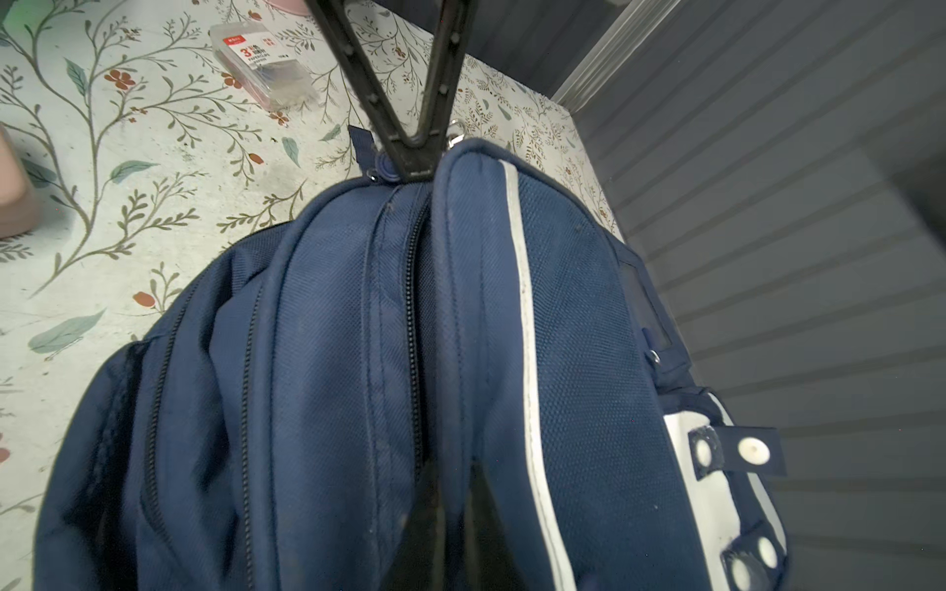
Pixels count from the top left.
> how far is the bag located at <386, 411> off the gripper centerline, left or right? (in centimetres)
left by 2.1
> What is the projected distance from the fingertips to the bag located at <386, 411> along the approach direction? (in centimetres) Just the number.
1.7
